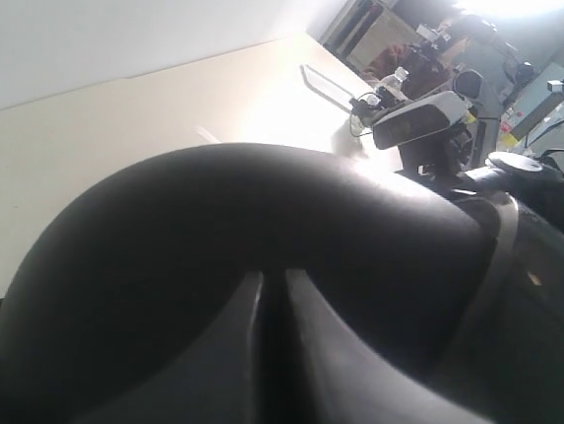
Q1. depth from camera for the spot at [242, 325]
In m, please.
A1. Estimated at 0.087 m.

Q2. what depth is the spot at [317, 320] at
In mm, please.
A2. It's about 90 mm away.

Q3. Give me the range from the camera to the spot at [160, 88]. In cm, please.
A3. Approximately 89.3 cm.

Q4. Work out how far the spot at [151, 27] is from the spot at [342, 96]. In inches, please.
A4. Somewhere around 35.0 in.

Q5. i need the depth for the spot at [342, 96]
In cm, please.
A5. Approximately 155.7 cm.

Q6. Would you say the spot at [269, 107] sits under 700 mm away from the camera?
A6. No.

